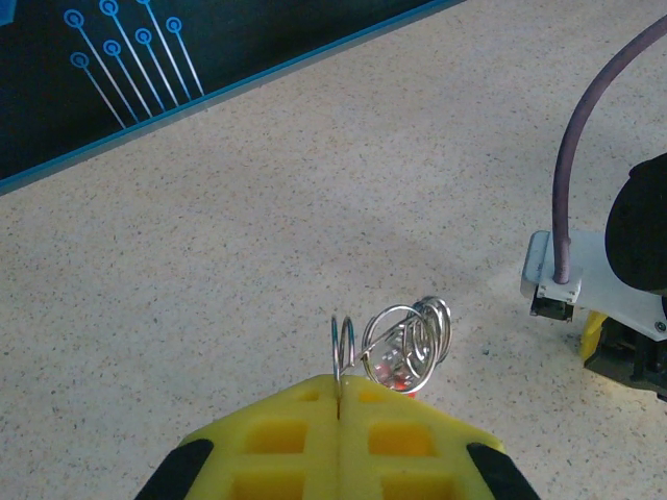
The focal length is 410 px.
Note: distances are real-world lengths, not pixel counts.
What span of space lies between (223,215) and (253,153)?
0.09m

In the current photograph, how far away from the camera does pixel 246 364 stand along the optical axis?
34.4cm

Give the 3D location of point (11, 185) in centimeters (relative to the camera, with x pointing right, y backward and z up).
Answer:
(-38.7, -48.3, 7.6)

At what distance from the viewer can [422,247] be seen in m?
0.39

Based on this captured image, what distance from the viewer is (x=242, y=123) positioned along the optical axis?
495mm

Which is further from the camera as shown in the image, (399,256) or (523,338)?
(399,256)

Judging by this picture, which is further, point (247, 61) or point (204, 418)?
point (247, 61)

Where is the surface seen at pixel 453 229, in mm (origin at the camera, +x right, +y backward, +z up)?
(118, -397, 19)

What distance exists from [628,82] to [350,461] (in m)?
0.60

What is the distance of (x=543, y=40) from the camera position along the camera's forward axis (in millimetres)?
536

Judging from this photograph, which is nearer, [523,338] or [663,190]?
[663,190]

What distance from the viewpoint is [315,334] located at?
353 millimetres

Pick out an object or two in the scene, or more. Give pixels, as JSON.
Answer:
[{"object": "keyring", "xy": [402, 339]}]

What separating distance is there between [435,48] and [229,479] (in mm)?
594

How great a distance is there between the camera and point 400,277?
37.5 cm

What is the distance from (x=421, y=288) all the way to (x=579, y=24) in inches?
18.30

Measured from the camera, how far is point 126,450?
31.5 cm

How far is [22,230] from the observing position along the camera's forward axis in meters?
0.43
